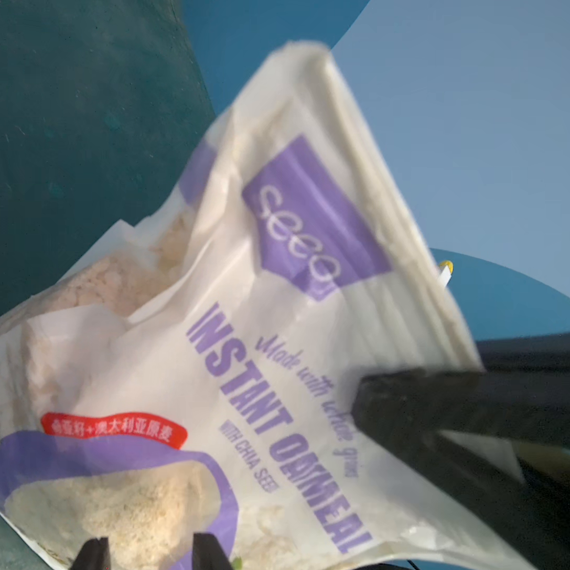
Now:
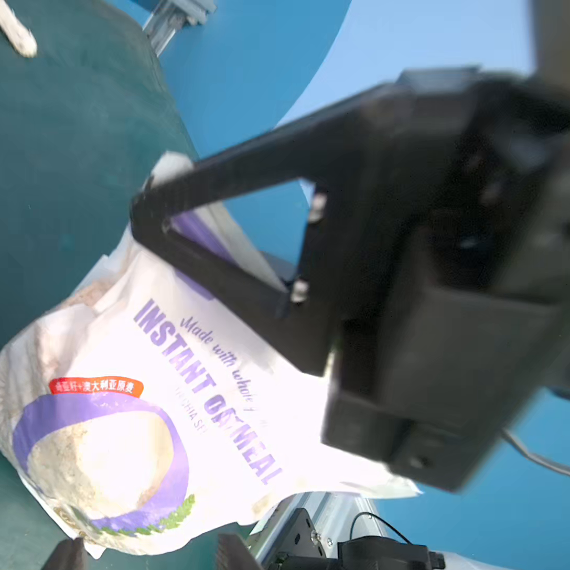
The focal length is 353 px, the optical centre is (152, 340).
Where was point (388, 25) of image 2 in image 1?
out of view
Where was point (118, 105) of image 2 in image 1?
[124, 28]
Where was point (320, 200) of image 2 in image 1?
moved
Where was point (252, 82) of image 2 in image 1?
[283, 21]
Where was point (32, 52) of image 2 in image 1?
out of view
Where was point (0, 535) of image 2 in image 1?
out of view
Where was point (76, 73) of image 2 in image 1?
out of view
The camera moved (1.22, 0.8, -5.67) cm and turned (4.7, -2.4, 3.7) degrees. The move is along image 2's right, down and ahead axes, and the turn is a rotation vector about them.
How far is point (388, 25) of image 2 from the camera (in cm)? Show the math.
Same point in image 1: out of view, so can't triangulate
Estimated depth ~ 44.1 cm
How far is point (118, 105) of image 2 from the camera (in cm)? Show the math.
Same point in image 1: (124, 28)
Lens distortion: small, but non-square pixels can throw off triangulation
Estimated depth ~ 45.5 cm
